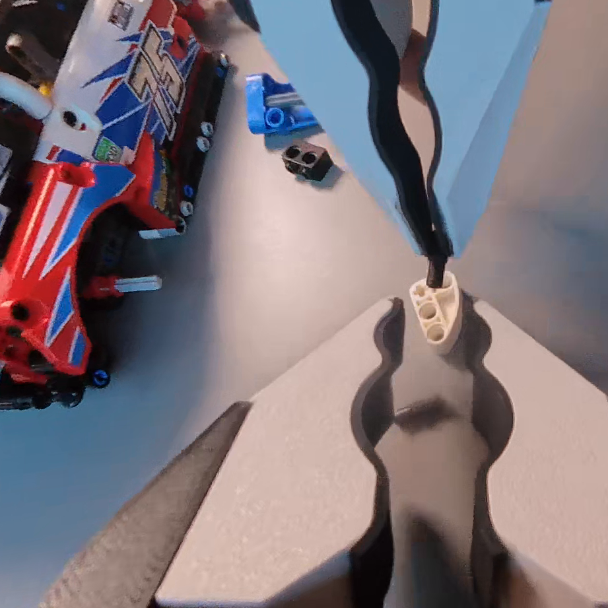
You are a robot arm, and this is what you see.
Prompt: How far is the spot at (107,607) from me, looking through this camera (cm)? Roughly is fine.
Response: 7cm

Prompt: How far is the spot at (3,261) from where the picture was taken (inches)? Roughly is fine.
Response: 7in

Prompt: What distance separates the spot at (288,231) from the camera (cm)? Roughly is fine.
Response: 21cm

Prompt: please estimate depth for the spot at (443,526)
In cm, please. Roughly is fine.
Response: 14cm

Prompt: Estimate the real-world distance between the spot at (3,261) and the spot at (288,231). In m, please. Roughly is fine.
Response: 0.09m

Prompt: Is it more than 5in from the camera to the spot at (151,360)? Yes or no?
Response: yes

